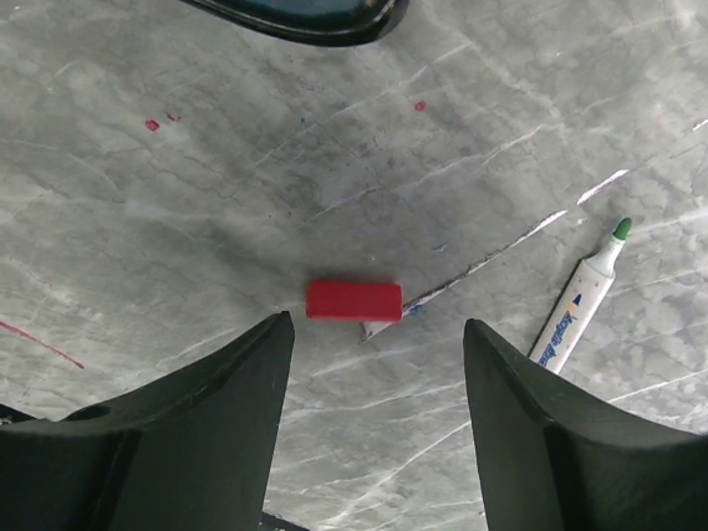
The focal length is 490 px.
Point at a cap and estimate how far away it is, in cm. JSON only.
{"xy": [355, 301], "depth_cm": 16.0}
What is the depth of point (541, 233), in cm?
16.4
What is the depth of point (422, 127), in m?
0.133
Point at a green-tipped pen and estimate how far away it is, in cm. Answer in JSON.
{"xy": [581, 301], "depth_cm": 17.7}
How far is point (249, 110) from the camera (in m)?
0.121
